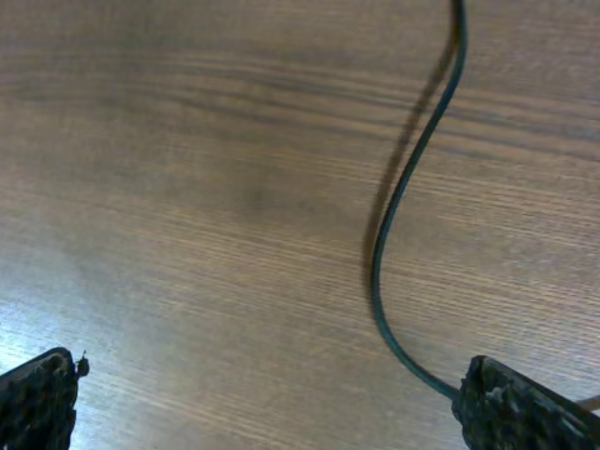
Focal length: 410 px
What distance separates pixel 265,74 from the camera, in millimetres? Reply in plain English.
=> I'd say 240mm.
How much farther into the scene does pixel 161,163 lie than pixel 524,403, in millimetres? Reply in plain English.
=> It's 166mm farther away.
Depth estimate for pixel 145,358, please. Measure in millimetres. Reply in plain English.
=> 228mm.
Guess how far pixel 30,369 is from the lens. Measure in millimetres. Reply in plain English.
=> 76mm.
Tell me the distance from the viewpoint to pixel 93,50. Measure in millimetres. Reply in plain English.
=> Maybe 260mm.
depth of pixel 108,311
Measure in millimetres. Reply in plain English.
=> 235mm from the camera.
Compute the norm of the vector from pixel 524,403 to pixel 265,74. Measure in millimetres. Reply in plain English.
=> I get 213mm.
